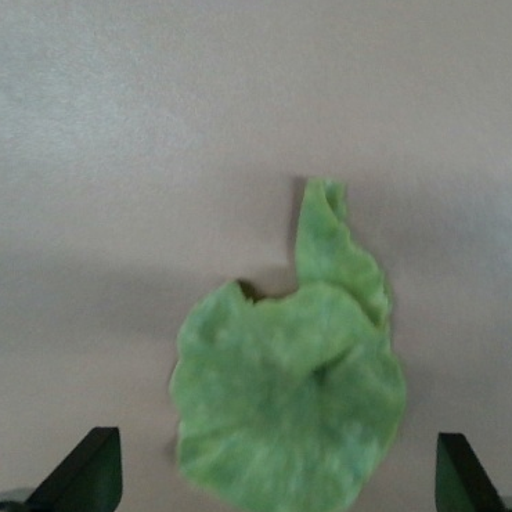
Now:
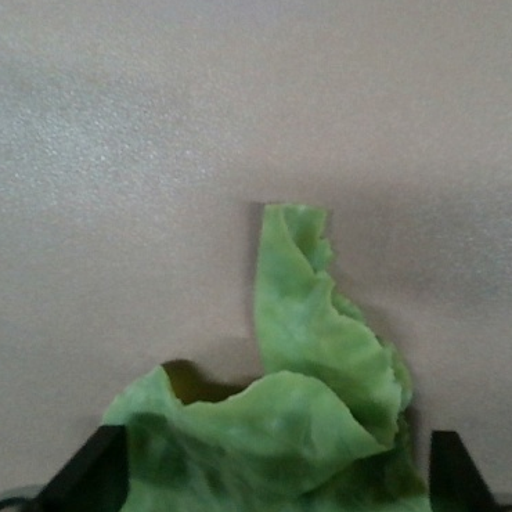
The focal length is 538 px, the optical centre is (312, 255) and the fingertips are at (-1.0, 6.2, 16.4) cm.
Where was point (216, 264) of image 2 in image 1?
[270, 216]
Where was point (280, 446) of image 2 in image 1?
[312, 330]
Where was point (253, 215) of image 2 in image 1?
[296, 184]
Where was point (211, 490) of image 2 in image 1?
[260, 363]
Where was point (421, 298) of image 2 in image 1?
[401, 243]
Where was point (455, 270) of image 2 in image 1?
[424, 227]
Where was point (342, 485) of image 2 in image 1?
[350, 355]
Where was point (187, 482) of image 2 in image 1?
[244, 358]
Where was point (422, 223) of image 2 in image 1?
[405, 195]
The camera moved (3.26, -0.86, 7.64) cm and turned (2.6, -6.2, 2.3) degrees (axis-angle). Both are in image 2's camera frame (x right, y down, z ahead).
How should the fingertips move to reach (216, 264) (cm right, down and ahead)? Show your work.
In image 1: (270, 216)
Lens distortion: small
Corrected for the turn = (270, 216) rotated by (-2.6, 6.2, -2.3) degrees = (327, 241)
Parallax in x = 327 - 216 = 111 px
Pixels from centre = 327 - 312 = 15 px
Depth = (focal length * move right - pixels from centre * move ahead) / parallax = (538 * 3.26 - 15 * 7.64) / 111 = (1753.88 - 114.6) / 111 = 1639.28 / 111 = 14.8 cm
Right of the camera = (x - centre x) * depth / focal length = (216 - 312) * 14.8 / 538 = -2.6 cm
Down from the camera = (y - centre y) * depth / focal length = (264 - 255) * 14.8 / 538 = 0.2 cm
From the fingertips = (right, down, depth) - fingertips = (-2.6, 0.2, 14.8) - (-1.0, 6.2, 16.4) = (-1.6, -6.0, -1.6) cm
Would closing now pinch that exact spot? no
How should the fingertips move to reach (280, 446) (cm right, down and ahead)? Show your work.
In image 1: (312, 330)
Lens distortion: small
Corrected for the turn = (312, 330) rotated by (-2.6, 6.2, -2.3) degrees = (374, 354)
Parallax in x = 374 - 280 = 94 px
Pixels from centre = 374 - 312 = 62 px
Depth = (focal length * move right - pixels from centre * move ahead) / parallax = (538 * 3.26 - 62 * 7.64) / 94 = (1753.88 - 473.68) / 94 = 1280.2 / 94 = 13.6 cm
Right of the camera = (x - centre x) * depth / focal length = (280 - 312) * 13.6 / 538 = -0.8 cm
Down from the camera = (y - centre y) * depth / focal length = (446 - 255) * 13.6 / 538 = 4.8 cm
From the fingertips = (right, down, depth) - fingertips = (-0.8, 4.8, 13.6) - (-1.0, 6.2, 16.4) = (0.2, -1.4, -2.8) cm
Would closing now pinch that exact spot? maybe
